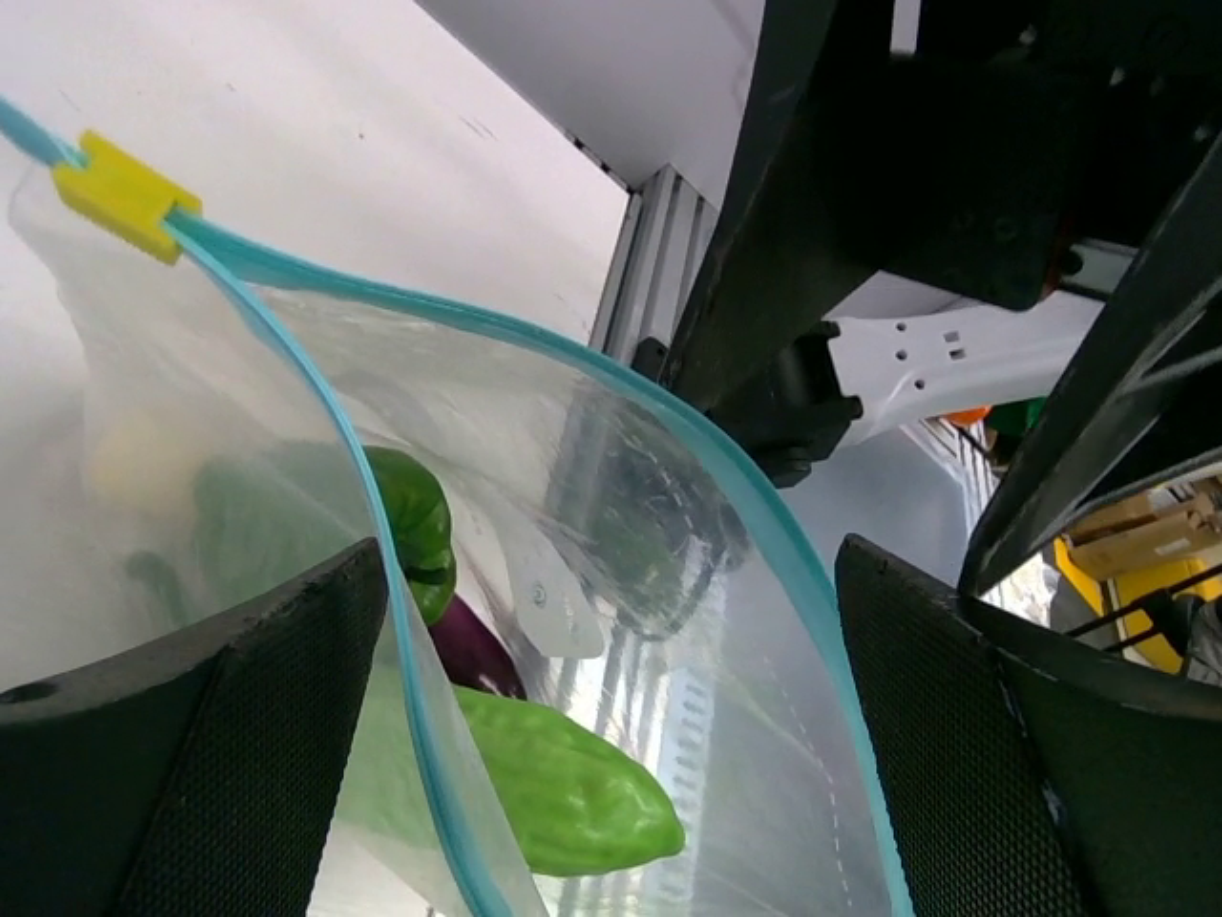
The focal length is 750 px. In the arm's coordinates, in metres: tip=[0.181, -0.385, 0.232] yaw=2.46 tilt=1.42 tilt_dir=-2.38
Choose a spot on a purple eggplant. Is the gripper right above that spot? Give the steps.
Purple eggplant: at (474, 656)
Where the gripper would land: (258, 709)
Error right in the picture ≈ 0.072 m
Error up in the picture ≈ 0.025 m
Picture right, in the arm's axes = (cos(yaw), sin(yaw)) = (cos(2.46), sin(2.46)) = (-0.777, 0.630)
Picture up, in the arm's axes = (-sin(yaw), cos(yaw)) = (-0.630, -0.777)
Move = error right × picture right + error up × picture up = 0.072 × (-0.777, 0.630) + 0.025 × (-0.630, -0.777) = (-0.072, 0.026) m
Goal = tip + move = (0.181, -0.385) + (-0.072, 0.026) = (0.109, -0.359) m
Distance to move = √((-0.072)² + 0.026²) = 0.077 m
Lined up (within 0.02 m)? 0.077 ≥ 0.02, so no
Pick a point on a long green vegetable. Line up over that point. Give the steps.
Long green vegetable: at (564, 809)
Where the gripper would land: (258, 709)
Error right in the picture ≈ 0.073 m
Error up in the picture ≈ -0.039 m
Picture right, in the arm's axes = (cos(yaw), sin(yaw)) = (cos(2.46), sin(2.46)) = (-0.777, 0.630)
Picture up, in the arm's axes = (-sin(yaw), cos(yaw)) = (-0.630, -0.777)
Move = error right × picture right + error up × picture up = 0.073 × (-0.777, 0.630) + (-0.039) × (-0.630, -0.777) = (-0.032, 0.076) m
Goal = tip + move = (0.181, -0.385) + (-0.032, 0.076) = (0.149, -0.309) m
Distance to move = √((-0.032)² + 0.076²) = 0.082 m
Lined up to begin with (within 0.02 m)? 0.082 ≥ 0.02, so no
